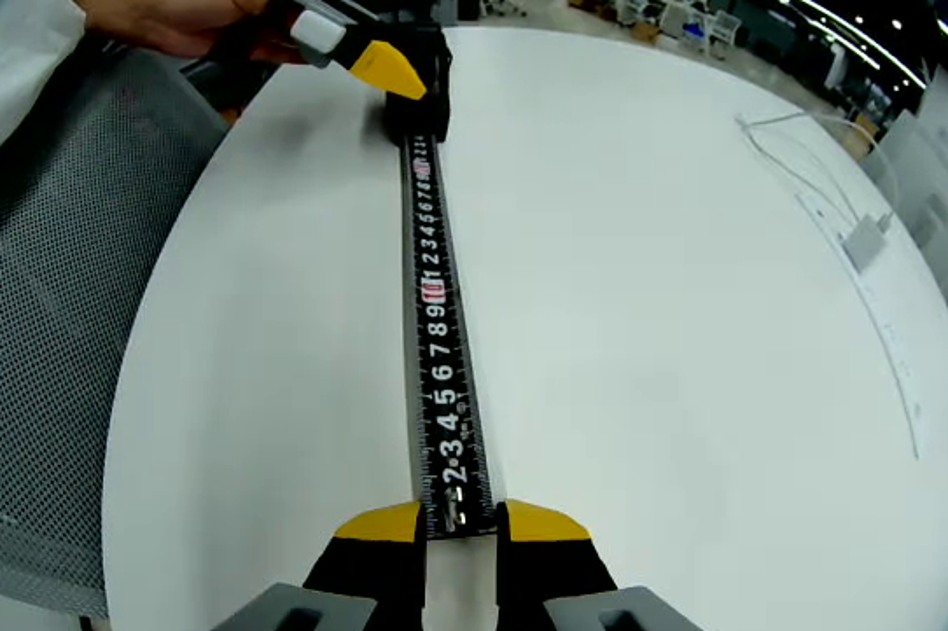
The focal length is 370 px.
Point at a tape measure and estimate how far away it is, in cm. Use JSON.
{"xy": [455, 495], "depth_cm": 10.9}
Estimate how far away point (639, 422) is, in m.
0.142
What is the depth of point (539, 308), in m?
0.169
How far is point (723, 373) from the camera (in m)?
0.153
